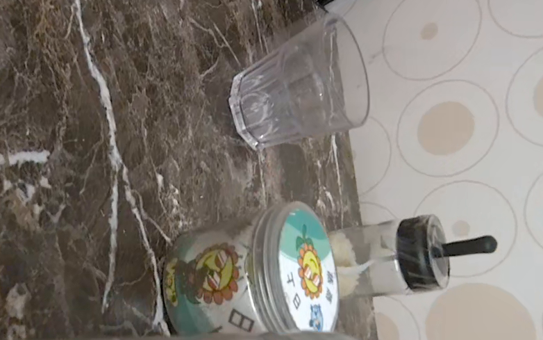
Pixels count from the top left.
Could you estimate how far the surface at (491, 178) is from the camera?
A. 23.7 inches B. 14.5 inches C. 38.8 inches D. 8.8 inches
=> A
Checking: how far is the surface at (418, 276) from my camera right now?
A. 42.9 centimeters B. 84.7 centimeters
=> A
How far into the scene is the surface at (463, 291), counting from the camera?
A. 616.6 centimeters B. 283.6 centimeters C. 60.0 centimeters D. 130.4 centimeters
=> C
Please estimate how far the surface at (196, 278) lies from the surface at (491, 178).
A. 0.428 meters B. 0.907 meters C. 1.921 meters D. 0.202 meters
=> A
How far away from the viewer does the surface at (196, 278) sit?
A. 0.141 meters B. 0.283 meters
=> B
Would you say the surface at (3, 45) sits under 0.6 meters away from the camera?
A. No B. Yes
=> B
